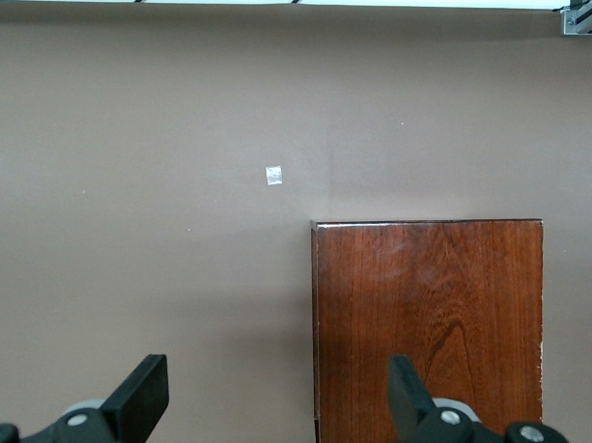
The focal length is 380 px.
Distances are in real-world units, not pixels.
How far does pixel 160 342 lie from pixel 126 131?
1.163 feet

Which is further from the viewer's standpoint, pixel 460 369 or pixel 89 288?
pixel 89 288

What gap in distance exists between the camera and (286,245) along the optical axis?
0.62m

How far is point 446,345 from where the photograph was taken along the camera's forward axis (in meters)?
0.42

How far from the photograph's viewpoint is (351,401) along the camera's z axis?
416 mm

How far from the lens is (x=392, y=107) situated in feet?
2.05

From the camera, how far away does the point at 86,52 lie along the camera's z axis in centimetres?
62.0

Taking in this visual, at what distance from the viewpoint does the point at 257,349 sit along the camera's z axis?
24.62 inches

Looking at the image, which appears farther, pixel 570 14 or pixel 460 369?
pixel 570 14

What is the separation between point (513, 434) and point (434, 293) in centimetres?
33.7

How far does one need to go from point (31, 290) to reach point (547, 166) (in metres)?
0.89

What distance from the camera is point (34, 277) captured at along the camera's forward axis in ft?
2.04

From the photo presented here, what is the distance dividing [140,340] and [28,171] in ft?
1.10

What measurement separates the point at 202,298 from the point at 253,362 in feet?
0.45

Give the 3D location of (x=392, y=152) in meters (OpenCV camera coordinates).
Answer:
(0.161, -0.116, 0.624)

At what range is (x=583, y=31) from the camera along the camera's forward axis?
62.4 centimetres

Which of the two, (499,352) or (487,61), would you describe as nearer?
(499,352)

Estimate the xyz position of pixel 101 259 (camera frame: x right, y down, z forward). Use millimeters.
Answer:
(-323, 63, 623)

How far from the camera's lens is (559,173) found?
625mm

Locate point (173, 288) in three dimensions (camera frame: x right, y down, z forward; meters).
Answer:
(-0.204, 0.111, 0.624)

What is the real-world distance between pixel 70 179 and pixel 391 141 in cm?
53.6
